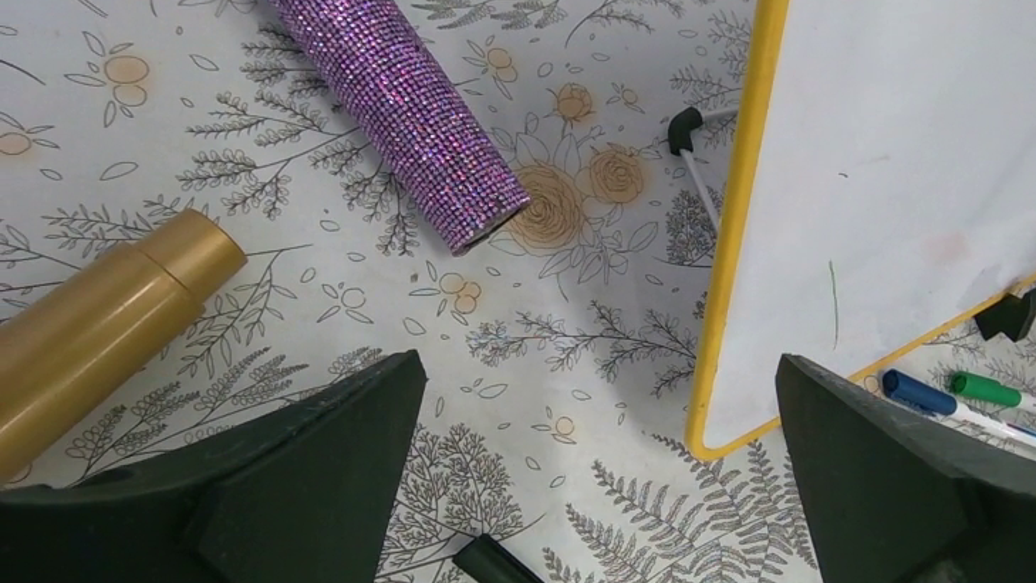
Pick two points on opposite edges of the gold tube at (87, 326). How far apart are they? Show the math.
Actual size ≈ 3.1 cm
Edge pixels: (55, 289), (130, 376)
Size in the image = sqrt((130 - 55)^2 + (376 - 289)^2) = 115 px
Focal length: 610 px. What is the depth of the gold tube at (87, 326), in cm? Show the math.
Depth = focal length * actual size / size in the image = 610 * 3.1 / 115 = 16.4 cm
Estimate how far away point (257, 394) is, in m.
0.21
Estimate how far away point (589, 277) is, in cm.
26.4
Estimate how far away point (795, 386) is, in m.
0.14
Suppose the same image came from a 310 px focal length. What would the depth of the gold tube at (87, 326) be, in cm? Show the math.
Depth = focal length * actual size / size in the image = 310 * 3.1 / 115 = 8.4 cm
